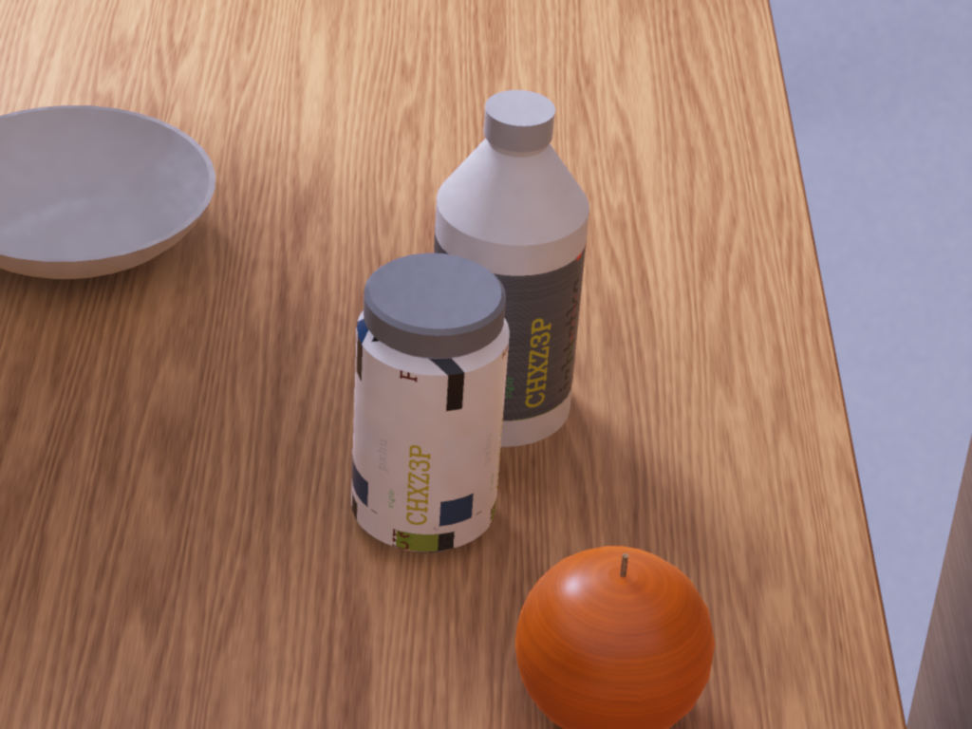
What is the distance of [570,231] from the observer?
3.465 ft

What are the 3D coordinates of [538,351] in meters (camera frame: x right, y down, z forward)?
(0.023, -0.006, 1.084)

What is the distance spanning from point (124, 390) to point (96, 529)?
9.9 cm

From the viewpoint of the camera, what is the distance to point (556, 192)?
3.452 feet

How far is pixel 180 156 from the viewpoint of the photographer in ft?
4.097

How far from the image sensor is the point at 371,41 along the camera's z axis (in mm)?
1407

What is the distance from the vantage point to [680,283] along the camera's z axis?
1.226m

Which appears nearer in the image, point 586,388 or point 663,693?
point 663,693

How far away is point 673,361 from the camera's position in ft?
3.847

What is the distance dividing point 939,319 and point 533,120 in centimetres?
171.9

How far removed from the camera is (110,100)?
1.338 metres

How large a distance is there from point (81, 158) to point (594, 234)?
0.882 ft

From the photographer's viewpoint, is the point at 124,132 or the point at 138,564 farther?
the point at 124,132

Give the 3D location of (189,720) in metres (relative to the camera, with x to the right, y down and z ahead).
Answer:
(-0.117, 0.140, 0.961)

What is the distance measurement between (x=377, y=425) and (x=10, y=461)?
18.1 cm

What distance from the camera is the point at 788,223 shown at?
127.6 cm

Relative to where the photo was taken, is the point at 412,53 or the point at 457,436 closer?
the point at 457,436
